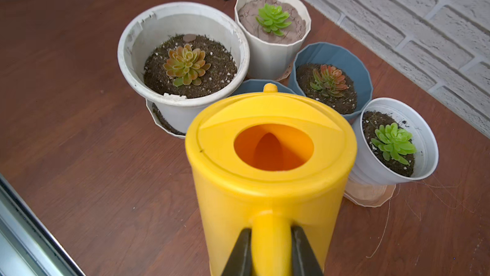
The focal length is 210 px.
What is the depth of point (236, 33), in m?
0.31
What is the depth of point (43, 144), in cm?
33.1
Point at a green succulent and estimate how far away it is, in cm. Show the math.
Location: (273, 21)
Edges: (258, 9), (285, 27)
Span in the image = √((285 − 258)² + (27 − 9)²) = 32 px
Real span ≈ 5.6 cm
Distance = focal length × real span ÷ span in the image = 210 × 5.6 ÷ 32 = 36.8 cm
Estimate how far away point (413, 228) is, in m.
0.40
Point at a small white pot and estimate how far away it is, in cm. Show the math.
Location: (369, 171)
Edges: (392, 184), (397, 100)
Span in the image = √((397 − 392)² + (184 − 100)²) = 84 px
Real span ≈ 13.6 cm
Distance = focal length × real span ÷ span in the image = 210 × 13.6 ÷ 84 = 34.0 cm
